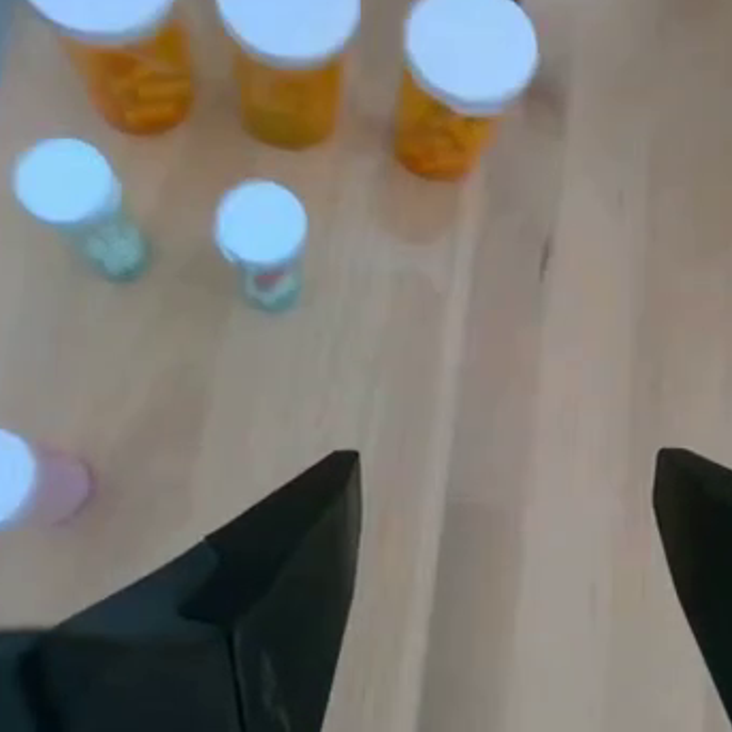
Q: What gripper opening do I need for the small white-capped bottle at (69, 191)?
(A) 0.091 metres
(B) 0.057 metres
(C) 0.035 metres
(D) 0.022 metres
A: D
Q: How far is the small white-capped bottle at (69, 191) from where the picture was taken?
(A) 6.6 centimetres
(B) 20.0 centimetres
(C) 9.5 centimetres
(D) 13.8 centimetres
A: B
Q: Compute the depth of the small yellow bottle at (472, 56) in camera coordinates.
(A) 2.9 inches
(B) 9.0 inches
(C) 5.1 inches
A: B
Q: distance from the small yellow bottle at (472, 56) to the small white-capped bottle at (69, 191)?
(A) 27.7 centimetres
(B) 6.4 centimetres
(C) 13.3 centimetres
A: C
